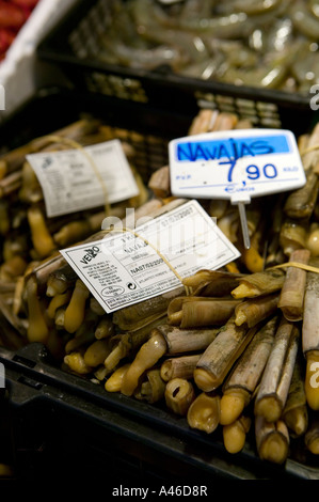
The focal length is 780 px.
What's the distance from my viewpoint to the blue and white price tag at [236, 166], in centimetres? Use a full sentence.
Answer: Measured from the camera, the blue and white price tag at [236, 166] is 56.4 cm away.
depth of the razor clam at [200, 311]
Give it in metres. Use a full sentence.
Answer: The razor clam at [200, 311] appears at a camera distance of 0.484 m.
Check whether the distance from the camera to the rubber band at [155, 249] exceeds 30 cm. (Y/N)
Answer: Y
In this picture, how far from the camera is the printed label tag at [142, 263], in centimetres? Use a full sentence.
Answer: From where the picture was taken, the printed label tag at [142, 263] is about 51.4 cm away.
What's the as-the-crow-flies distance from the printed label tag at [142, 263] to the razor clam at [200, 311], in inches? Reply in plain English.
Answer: Straight-line distance, the printed label tag at [142, 263] to the razor clam at [200, 311]: 2.2 in.
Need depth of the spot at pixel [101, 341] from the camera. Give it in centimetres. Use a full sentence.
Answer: The spot at pixel [101, 341] has a depth from the camera of 50.4 cm.
